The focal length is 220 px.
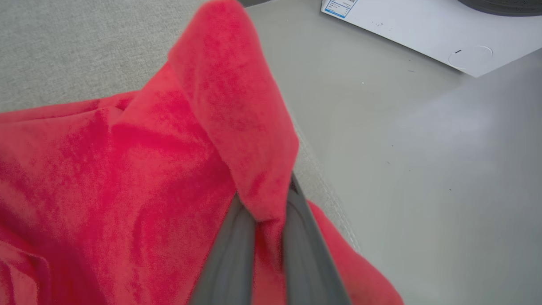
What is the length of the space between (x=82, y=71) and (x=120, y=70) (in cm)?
2.5

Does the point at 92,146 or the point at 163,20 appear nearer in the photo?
the point at 92,146

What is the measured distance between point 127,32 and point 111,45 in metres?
0.017

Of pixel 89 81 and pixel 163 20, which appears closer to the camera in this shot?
pixel 89 81

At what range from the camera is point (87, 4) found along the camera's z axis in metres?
0.164

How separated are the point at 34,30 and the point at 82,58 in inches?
1.76

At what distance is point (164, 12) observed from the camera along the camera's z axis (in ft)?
0.596

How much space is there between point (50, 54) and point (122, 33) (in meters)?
0.052

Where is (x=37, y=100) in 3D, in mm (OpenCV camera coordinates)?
(-158, -35, 136)

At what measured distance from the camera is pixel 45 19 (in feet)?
0.495

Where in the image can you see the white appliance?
[427,39]

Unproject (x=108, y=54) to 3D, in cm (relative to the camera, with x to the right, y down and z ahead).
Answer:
(-12.4, -7.4, 15.7)

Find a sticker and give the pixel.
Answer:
(345, 0)

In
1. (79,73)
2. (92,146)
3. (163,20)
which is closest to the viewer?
(92,146)

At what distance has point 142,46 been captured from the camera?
6.56 inches

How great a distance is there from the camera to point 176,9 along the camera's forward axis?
0.187 m

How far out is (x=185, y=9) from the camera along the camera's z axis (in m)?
0.190

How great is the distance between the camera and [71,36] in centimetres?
15.3

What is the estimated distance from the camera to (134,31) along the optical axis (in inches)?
6.63
